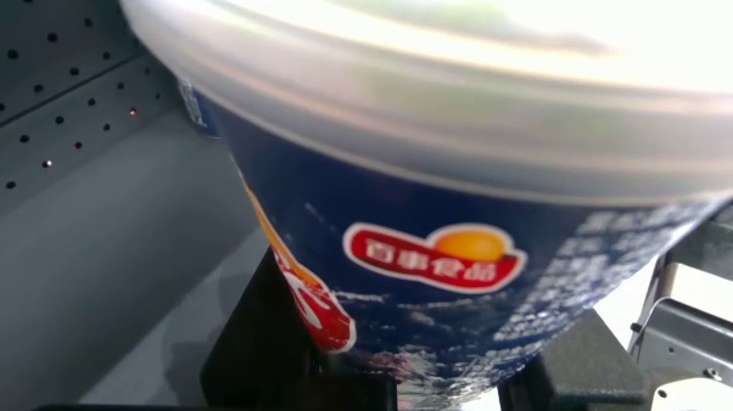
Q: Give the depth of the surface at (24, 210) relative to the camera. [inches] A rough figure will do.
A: 10
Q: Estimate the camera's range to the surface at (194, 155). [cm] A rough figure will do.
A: 30
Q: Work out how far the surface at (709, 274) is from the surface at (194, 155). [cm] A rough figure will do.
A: 51
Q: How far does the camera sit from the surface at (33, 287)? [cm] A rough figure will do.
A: 22
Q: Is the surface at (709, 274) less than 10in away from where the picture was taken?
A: No.
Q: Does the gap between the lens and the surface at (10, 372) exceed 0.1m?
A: Yes.
